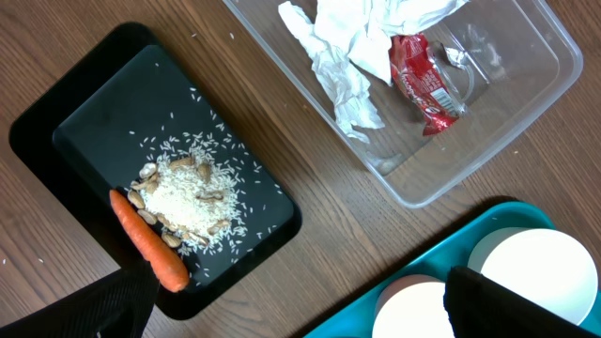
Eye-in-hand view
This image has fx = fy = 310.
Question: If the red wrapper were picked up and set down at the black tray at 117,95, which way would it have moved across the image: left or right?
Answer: left

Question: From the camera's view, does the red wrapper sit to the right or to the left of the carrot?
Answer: right

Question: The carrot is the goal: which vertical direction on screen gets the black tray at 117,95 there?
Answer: down

